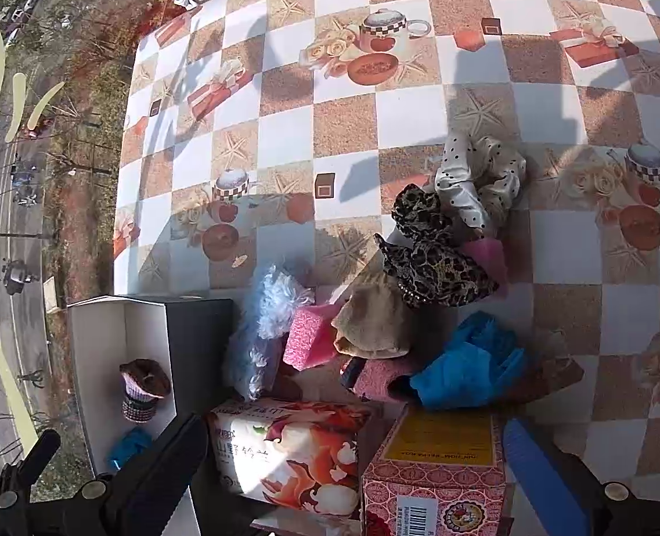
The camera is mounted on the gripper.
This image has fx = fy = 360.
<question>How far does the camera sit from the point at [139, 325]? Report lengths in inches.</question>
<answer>17.0 inches</answer>
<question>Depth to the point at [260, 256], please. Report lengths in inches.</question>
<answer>14.3 inches</answer>
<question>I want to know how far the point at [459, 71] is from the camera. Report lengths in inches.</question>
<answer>11.5 inches</answer>
